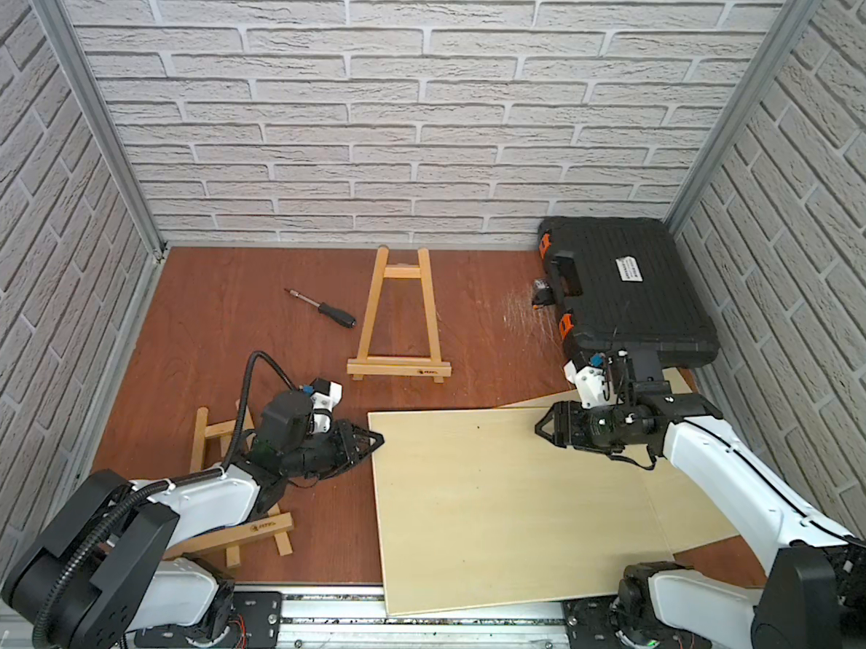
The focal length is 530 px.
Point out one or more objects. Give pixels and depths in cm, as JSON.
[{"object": "black screwdriver", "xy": [341, 317], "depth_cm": 109.0}, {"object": "small black orange tool", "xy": [542, 296], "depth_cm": 113.1}]
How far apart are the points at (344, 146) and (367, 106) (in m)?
0.103
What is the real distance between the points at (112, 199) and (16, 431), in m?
0.497
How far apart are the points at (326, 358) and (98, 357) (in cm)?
45.1
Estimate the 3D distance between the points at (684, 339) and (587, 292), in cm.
19.2
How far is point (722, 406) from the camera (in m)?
1.039
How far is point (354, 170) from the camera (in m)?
1.116
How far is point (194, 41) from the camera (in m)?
0.910
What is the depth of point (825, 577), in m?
0.410
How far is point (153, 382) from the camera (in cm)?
100.7
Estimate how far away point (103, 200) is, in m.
1.044
